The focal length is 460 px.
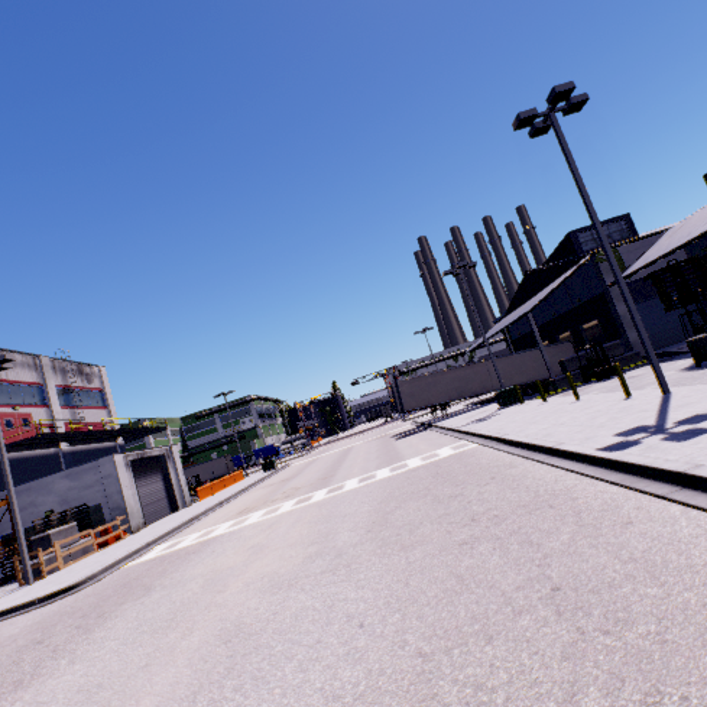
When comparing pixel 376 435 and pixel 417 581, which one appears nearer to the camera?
pixel 417 581

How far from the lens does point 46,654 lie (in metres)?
9.88

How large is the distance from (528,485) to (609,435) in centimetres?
249

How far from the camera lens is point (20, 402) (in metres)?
35.4

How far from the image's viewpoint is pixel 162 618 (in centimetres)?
951

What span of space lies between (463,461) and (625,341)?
70.0 feet

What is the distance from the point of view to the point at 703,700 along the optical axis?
294 cm

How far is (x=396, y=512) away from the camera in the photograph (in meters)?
11.5

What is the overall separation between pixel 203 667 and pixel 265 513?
44.3ft

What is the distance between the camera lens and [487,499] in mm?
9706

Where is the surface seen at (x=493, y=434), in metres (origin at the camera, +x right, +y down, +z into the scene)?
(5.46, 3.12, 17.47)

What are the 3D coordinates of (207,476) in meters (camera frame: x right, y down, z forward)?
(-21.58, 18.53, 71.67)

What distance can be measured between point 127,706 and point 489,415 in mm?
23217

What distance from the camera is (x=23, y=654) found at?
34.6ft

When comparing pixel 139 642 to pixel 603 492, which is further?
pixel 139 642

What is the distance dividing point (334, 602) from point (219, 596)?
3.71m

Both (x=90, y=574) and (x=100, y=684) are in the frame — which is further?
(x=90, y=574)

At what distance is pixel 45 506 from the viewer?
29.2 meters

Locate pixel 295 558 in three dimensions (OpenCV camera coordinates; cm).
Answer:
(-123, 456, 1046)

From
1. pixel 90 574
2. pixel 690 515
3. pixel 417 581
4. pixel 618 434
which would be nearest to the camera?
pixel 690 515

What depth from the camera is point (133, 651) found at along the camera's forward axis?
26.6 ft

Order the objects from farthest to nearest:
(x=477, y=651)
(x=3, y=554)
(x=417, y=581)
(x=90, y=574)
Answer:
1. (x=3, y=554)
2. (x=90, y=574)
3. (x=417, y=581)
4. (x=477, y=651)

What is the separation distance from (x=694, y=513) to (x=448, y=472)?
30.1ft
